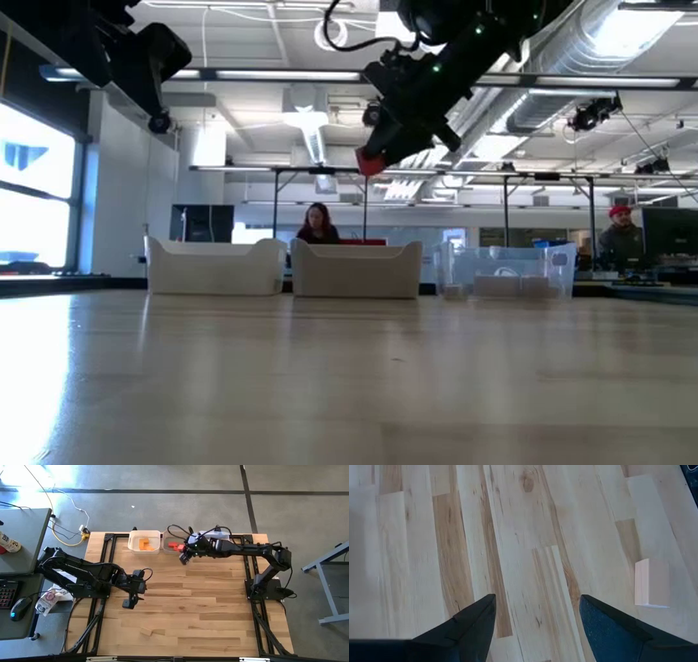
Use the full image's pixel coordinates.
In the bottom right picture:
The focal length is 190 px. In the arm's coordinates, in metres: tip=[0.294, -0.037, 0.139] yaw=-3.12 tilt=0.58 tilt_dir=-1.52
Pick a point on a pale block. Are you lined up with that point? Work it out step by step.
Pale block: at (651, 583)
Where the gripper would land: (534, 610)
Gap right in the image ≈ 0.146 m
Gap up in the image ≈ 0.031 m
Image right, in the arm's axes = (cos(yaw), sin(yaw)) = (cos(-3.12), sin(-3.12)) = (-1.000, -0.022)
Image up, in the arm's axes = (-sin(yaw), cos(yaw)) = (0.022, -1.000)
Move = gap right × image right + gap up × image up = 0.146 × (-1.000, -0.022) + 0.031 × (0.022, -1.000) = (-0.145, -0.034) m
Target = tip + move = (0.294, -0.037) + (-0.145, -0.034) = (0.149, -0.071) m
Length of the move = √((-0.145)² + (-0.034)²) = 0.149 m
Lined up (within 0.02 m)? 0.149 ≥ 0.02, so no
